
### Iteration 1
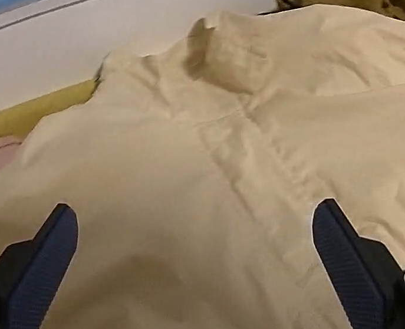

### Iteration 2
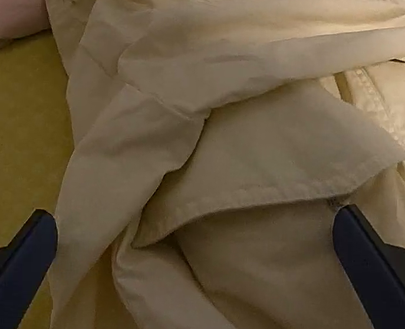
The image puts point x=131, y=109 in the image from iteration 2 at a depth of 14.2 cm.
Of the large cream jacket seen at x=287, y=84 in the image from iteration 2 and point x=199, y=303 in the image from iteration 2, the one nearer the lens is point x=199, y=303 in the image from iteration 2.
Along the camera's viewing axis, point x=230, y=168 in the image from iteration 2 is 13.1 cm out.
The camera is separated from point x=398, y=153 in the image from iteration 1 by 28.5 cm.
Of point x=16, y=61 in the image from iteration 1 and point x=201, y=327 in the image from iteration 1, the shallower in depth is point x=201, y=327 in the image from iteration 1.
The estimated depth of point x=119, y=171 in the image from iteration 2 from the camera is 13.2 cm.
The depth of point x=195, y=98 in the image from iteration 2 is 14.1 cm.
